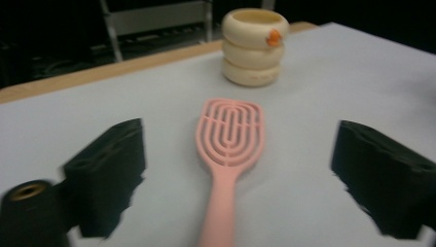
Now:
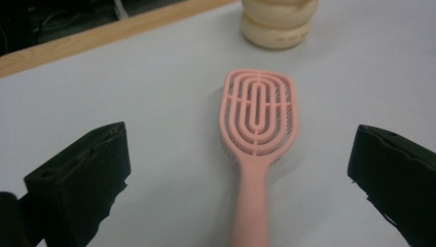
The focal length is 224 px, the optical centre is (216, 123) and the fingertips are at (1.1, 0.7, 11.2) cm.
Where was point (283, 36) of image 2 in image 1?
[256, 75]
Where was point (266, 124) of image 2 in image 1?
[238, 140]
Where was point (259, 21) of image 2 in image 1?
[237, 63]
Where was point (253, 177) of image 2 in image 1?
[223, 184]
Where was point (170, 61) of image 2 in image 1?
[158, 93]
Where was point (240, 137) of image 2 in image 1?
[214, 151]
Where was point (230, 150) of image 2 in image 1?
[205, 163]
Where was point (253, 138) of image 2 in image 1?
[225, 151]
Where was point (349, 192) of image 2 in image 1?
[314, 196]
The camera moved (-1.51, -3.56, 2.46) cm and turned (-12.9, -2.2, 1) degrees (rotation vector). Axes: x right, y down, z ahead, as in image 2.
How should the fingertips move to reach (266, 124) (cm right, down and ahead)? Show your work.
In image 1: (238, 140)
Lens distortion: small
Without the rotation = (238, 140) rotated by (12.9, 2.2, -1) degrees = (247, 89)
Shift in y = 89 - 124 = -35 px
Pixels from centre = 89 - 123 = -34 px
Depth = (focal length * move down - pixels from centre * move ahead) / shift = (224 * (-3.56) - (-34) * 2.46) / (-35) = (-797.44 - (-83.64)) / (-35) = -713.8 / (-35) = 20.4 cm
Right of the camera = (x - centre x) * depth / focal length = (266 - 216) * 20.4 / 224 = 4.6 cm
Down from the camera = (y - centre y) * depth / focal length = (124 - 123) * 20.4 / 224 = 0.1 cm
Offset = (right, down, depth) - fingertips = (4.6, 0.1, 20.4) - (1.1, 0.7, 11.2) = (3.5, -0.6, 9.2) cm
Between the fingers? no
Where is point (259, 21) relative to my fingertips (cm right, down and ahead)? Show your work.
In image 1: (237, 63)
Lens distortion: small, but the shift is too small to rely on once the turn is undone
Depth ~ 28.8 cm
Right of the camera ~ 5.5 cm
Down from the camera ~ -13.3 cm
Offset = (right, down, depth) - fingertips = (5.5, -13.3, 28.8) - (1.1, 0.7, 11.2) = (4.4, -14.0, 17.6) cm
Between the fingers? no
